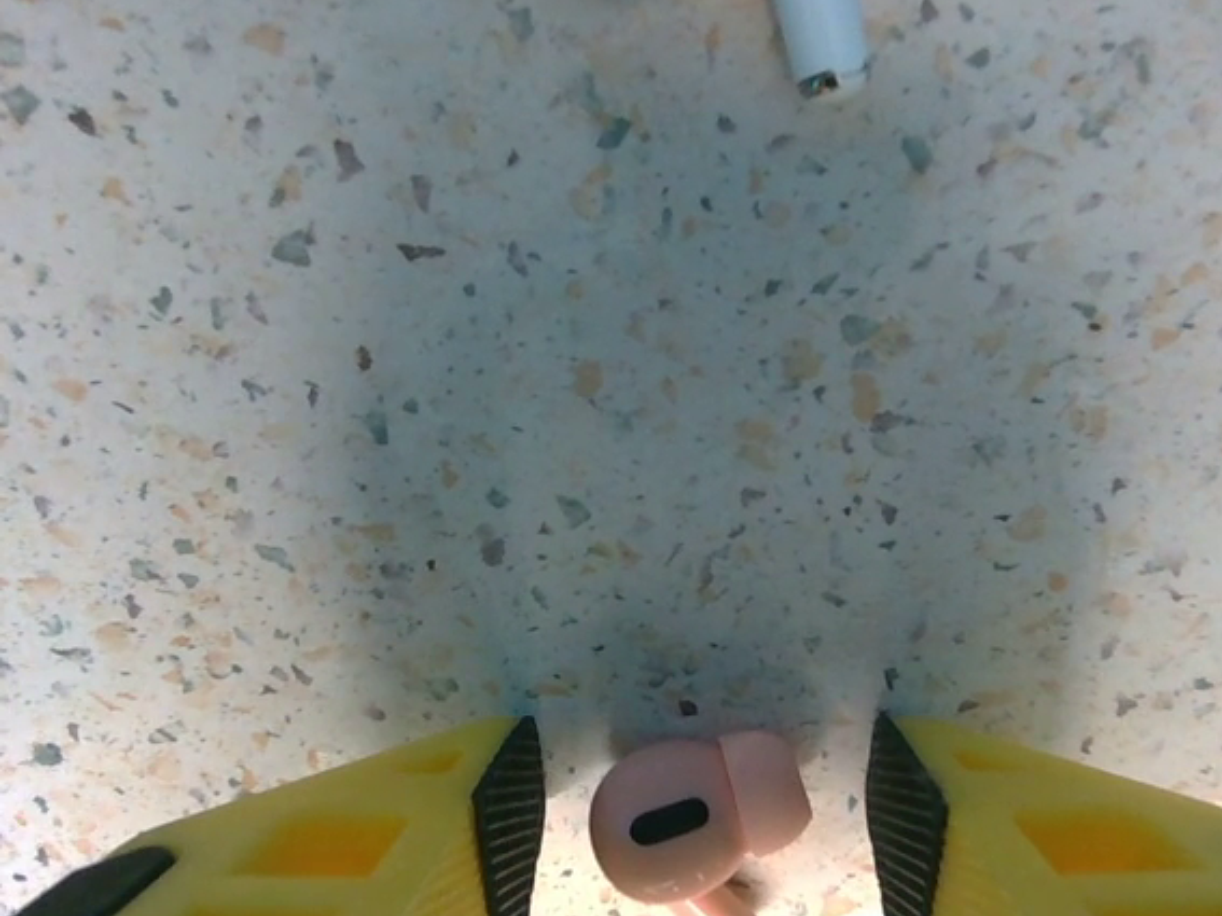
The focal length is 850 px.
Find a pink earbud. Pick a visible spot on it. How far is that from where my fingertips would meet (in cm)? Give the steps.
Where the fingertips would meet: pixel (705, 761), depth ≈ 9.3 cm
Pink earbud: pixel (686, 807), depth ≈ 8.2 cm
Ahead = object depth - fingertip depth = 8.2 - 9.3 = -1.1 cm
Right of the fingertips ≈ -0.2 cm
Down from the fingertips ≈ 0.0 cm
Straight-line distance = √(ahead² + right² + down²) = √((-1.1)² + (-0.2)² + 0.0²) = 1.1 cm
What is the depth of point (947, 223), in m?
0.074
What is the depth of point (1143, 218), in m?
0.073
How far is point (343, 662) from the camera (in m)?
0.092
